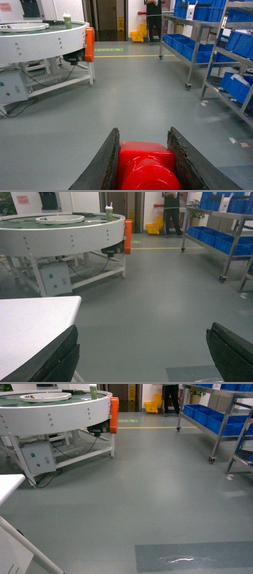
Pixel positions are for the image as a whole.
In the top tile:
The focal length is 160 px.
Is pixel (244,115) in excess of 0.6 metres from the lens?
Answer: yes
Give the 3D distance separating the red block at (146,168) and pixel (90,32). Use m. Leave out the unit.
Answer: 2.19
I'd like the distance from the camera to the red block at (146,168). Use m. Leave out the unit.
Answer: 0.07
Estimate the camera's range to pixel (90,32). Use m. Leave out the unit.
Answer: 2.01
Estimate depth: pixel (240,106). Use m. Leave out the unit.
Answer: 1.64
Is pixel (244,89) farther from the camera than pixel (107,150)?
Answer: yes
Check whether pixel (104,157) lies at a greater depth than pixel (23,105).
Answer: no
